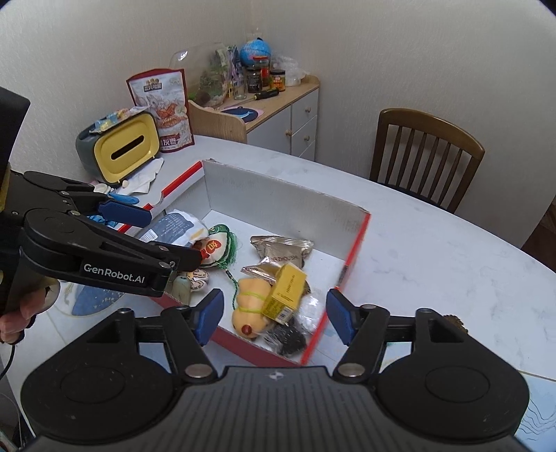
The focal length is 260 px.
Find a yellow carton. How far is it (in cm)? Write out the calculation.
Location: (280, 305)
Edge pixels: (272, 287), (299, 299)
Span in the image = sqrt((299 - 272)**2 + (299 - 287)**2) = 30 px
Physical span ~ 3.3 cm
Depth = focal length * physical span / span in the image = 260 * 3.3 / 30 = 28.6 cm
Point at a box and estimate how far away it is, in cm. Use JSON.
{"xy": [244, 200], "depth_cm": 41.6}
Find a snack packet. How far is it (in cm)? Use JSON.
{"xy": [161, 90], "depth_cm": 52.4}
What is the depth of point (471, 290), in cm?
34.0
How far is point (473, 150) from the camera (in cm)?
72.6
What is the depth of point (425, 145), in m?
0.89
